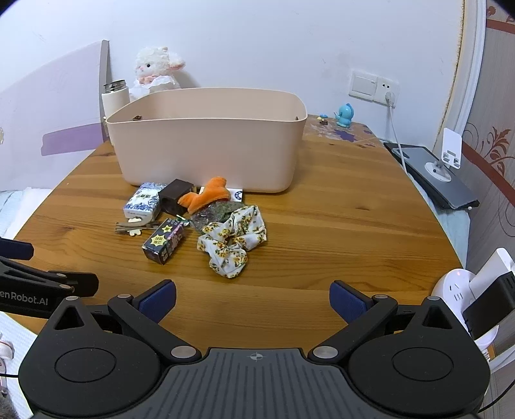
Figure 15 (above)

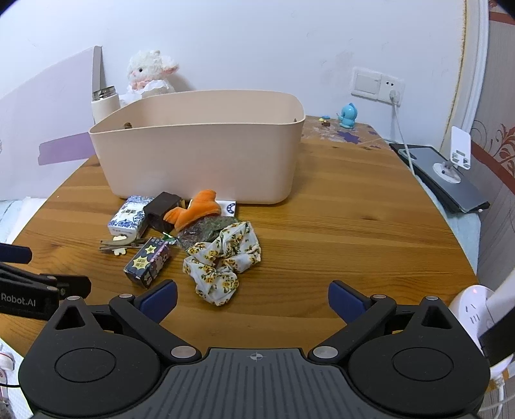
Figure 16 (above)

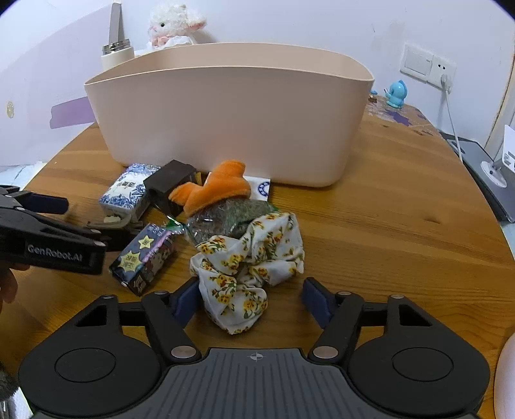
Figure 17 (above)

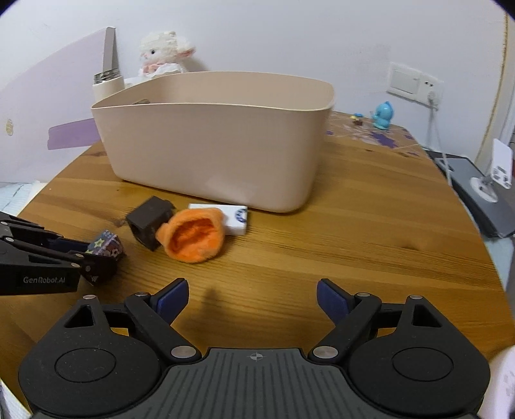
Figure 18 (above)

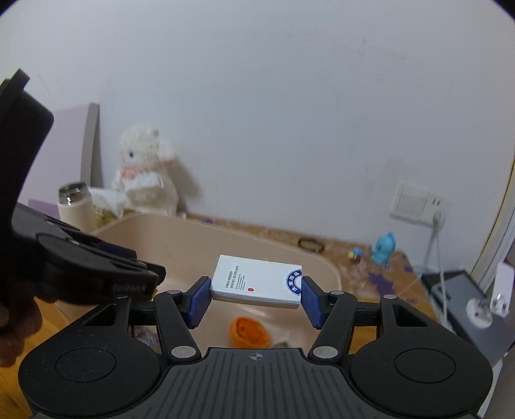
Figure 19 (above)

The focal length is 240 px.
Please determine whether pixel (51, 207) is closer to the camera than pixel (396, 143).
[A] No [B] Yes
A

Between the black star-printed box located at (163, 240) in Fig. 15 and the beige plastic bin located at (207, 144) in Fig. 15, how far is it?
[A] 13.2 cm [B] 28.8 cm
A

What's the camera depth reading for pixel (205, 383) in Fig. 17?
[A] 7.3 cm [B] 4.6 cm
B

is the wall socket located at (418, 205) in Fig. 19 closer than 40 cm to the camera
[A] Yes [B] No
B

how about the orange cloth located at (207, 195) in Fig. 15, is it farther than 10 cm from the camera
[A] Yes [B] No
A

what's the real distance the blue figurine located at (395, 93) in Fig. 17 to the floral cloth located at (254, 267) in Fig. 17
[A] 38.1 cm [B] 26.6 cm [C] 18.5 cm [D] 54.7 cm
D

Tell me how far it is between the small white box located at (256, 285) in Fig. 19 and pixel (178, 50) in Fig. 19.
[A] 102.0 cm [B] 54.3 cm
B

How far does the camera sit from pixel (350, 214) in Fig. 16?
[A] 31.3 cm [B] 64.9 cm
A

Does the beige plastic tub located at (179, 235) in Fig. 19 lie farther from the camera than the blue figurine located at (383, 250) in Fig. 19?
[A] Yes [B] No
B

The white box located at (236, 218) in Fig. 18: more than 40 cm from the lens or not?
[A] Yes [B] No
B

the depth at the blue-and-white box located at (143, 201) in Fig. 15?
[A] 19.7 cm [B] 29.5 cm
B

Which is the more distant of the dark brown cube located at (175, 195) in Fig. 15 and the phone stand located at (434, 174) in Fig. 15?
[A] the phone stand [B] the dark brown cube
A

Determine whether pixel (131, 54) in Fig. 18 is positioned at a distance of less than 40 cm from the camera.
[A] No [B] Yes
A

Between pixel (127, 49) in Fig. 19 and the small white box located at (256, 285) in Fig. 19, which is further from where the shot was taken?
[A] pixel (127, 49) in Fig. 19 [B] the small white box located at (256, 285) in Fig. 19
A

